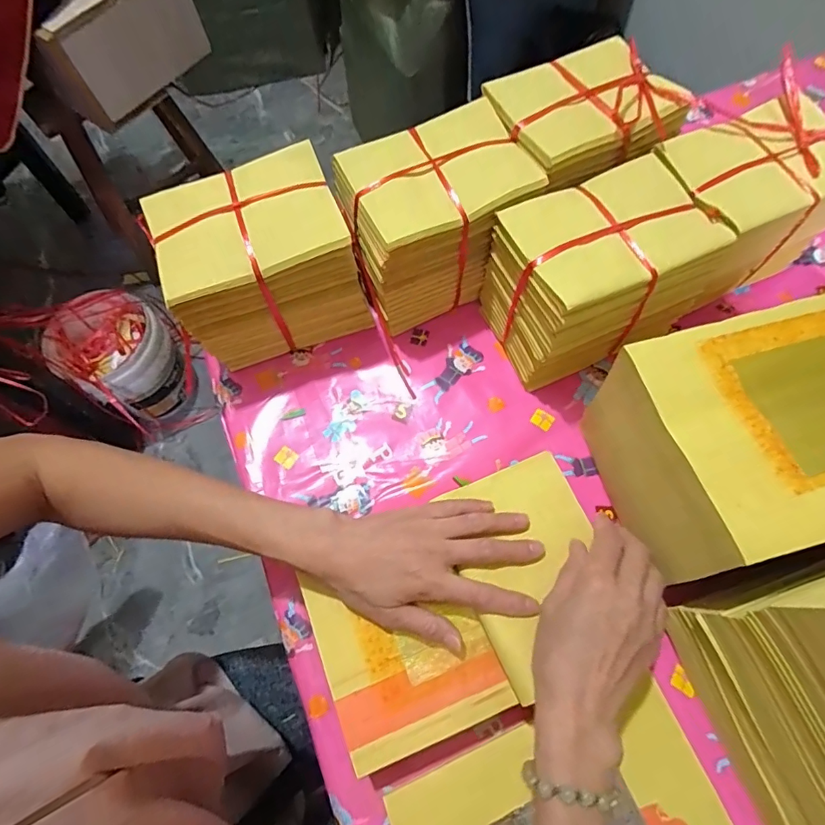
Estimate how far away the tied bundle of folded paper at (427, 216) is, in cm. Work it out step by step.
Opposite edges: (360, 250), (548, 177)
Actual span ≈ 20.8 cm
Span in the image = √((548 − 360)² + (250 − 177)²) = 202 px
Focal length ≈ 480 px
Depth = focal length × actual span / span in the image = 480 × 20.8 / 202 = 49.4 cm
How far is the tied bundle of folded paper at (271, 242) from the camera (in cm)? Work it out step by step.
Opposite edges: (226, 171), (288, 353)
Actual span ≈ 19.1 cm
Span in the image = √((288 − 226)² + (353 − 171)²) = 192 px
Depth = focal length × actual span / span in the image = 480 × 19.1 / 192 = 47.8 cm
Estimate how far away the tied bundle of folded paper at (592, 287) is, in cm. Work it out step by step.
Opposite edges: (493, 332), (728, 226)
Actual span ≈ 25.0 cm
Span in the image = √((728 − 493)² + (332 − 226)²) = 258 px
Depth = focal length × actual span / span in the image = 480 × 25.0 / 258 = 46.5 cm
